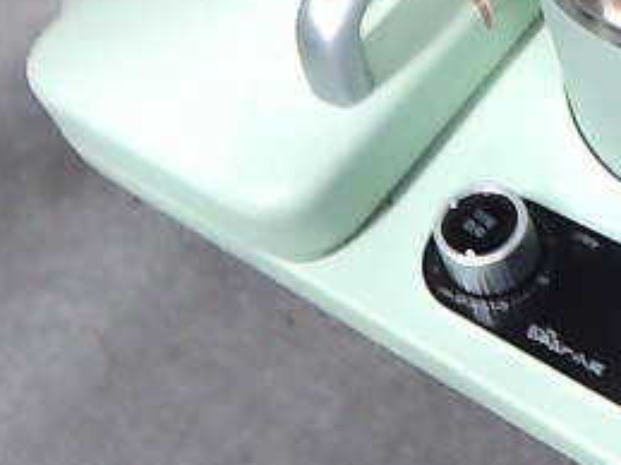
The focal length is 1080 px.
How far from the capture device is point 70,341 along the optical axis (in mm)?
493

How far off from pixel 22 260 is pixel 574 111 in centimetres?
27.5

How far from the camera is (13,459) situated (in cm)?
46.9

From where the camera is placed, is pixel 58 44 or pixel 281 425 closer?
pixel 281 425

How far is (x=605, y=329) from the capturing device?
0.340m

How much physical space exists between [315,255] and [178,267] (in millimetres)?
114

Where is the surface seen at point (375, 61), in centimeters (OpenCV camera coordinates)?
(2.3, -6.1, 38.9)

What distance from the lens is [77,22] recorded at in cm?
46.5

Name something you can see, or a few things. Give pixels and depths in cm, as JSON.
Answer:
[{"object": "black control panel", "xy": [605, 319], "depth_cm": 34.2}]

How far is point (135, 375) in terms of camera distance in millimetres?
470

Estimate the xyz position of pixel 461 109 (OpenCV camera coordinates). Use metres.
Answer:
(0.057, -0.048, 0.413)

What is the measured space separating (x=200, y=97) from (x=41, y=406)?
15.4cm

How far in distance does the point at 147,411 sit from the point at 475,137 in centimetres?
17.5

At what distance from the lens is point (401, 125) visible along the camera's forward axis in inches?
15.40

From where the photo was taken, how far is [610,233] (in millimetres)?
362

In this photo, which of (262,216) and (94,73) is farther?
(94,73)

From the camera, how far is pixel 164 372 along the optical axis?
0.466 m

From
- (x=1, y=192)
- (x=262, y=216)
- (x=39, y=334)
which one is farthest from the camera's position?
(x=1, y=192)
